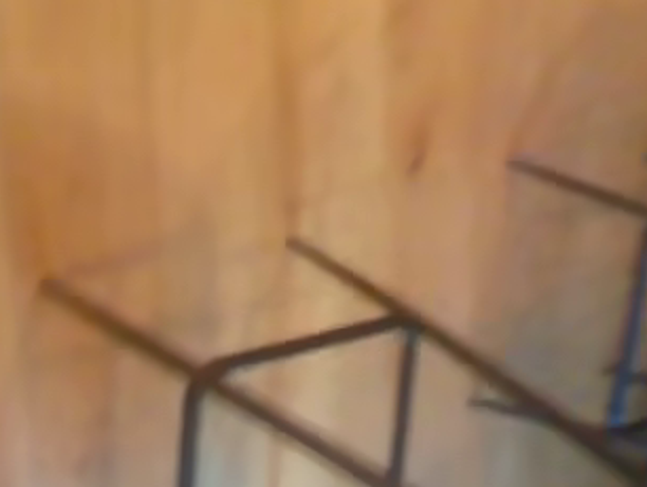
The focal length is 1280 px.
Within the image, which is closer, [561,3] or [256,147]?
[256,147]

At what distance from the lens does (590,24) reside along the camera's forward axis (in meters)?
0.654

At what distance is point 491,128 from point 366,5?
117mm

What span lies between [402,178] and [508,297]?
0.128m

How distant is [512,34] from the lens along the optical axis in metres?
0.608

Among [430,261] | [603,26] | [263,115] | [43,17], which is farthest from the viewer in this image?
[603,26]

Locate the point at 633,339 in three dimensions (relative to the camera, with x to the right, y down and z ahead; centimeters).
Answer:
(18.6, 5.8, 79.5)

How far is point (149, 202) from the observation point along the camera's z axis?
18.78 inches

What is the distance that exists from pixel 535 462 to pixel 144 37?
1.411ft

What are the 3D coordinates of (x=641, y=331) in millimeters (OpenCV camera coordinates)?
(197, 55, 820)

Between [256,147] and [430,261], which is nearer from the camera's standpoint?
[256,147]

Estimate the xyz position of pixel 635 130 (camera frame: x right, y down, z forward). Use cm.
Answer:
(16.9, -6.2, 72.0)

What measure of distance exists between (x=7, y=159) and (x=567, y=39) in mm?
321

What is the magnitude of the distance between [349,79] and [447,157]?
0.085 meters

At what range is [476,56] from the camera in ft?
1.950

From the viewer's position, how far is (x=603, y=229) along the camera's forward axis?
73.0cm

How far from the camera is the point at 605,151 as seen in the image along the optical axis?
2.310 ft

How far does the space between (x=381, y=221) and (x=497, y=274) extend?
108mm

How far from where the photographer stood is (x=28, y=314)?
0.451 m

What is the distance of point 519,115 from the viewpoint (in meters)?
0.633

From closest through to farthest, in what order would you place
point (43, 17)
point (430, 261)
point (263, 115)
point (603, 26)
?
point (43, 17), point (263, 115), point (430, 261), point (603, 26)

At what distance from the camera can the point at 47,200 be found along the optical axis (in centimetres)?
44.3
